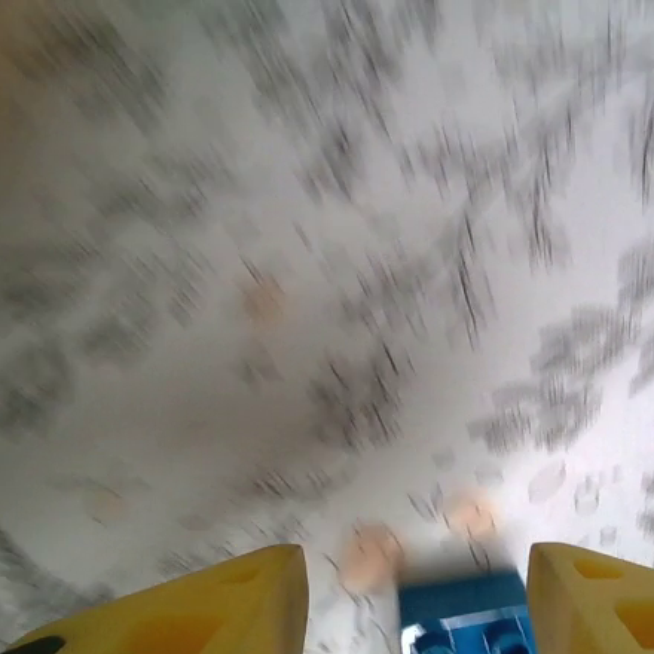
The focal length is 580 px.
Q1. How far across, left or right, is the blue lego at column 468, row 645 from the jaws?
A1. right 0.012 metres

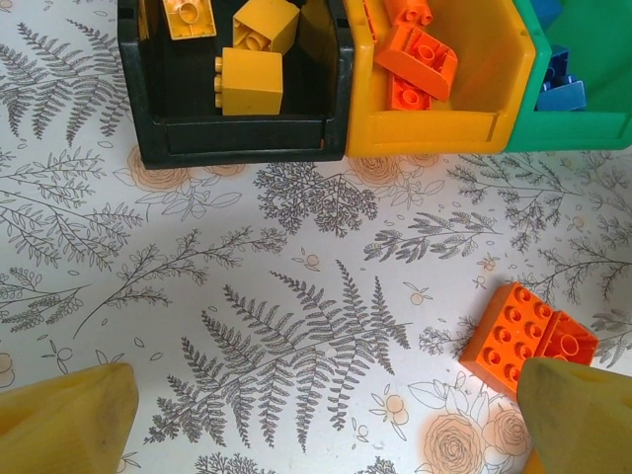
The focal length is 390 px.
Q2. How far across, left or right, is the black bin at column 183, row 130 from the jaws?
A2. left 0.078 metres

